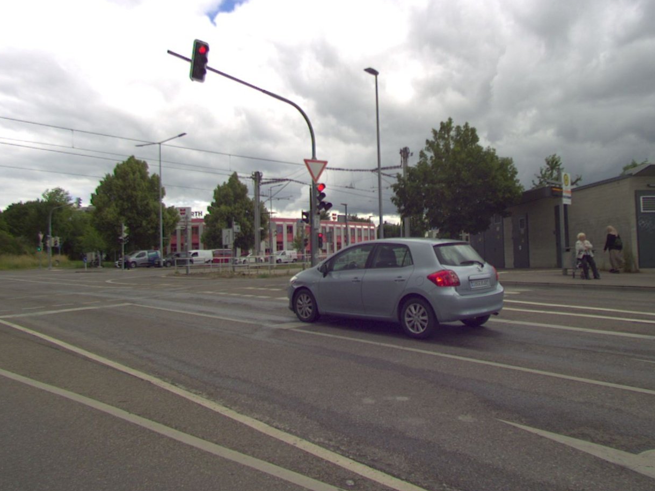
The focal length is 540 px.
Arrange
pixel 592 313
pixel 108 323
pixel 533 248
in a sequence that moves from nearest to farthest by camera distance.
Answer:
pixel 592 313 → pixel 108 323 → pixel 533 248

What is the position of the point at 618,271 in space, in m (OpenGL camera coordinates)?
(9.95, -0.85, -17.93)

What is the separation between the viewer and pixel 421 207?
28.5 m

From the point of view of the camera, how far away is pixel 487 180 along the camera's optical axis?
2450 cm

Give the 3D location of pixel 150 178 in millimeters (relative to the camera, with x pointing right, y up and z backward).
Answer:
(-21522, 7945, -66005)

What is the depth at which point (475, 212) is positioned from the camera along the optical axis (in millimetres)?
25717

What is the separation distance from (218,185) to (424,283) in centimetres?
7160

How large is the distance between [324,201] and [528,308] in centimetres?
773

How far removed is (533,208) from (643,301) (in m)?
15.2

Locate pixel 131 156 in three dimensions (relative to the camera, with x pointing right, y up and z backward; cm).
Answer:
(-2357, 1040, -6540)

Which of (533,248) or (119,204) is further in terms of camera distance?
(119,204)

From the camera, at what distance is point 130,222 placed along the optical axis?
206 feet

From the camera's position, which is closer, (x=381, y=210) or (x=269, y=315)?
(x=269, y=315)

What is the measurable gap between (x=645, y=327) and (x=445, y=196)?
1601cm

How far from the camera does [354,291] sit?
8.89 m

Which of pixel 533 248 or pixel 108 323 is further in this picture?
pixel 533 248

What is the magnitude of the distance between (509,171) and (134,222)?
162ft

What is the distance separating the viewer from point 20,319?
11541 mm

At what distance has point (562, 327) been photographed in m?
8.28

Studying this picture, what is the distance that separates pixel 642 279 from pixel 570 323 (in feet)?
24.1

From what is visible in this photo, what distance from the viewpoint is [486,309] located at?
7962 mm

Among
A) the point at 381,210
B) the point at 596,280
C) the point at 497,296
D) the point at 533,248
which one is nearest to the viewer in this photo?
the point at 497,296

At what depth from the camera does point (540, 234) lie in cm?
2518
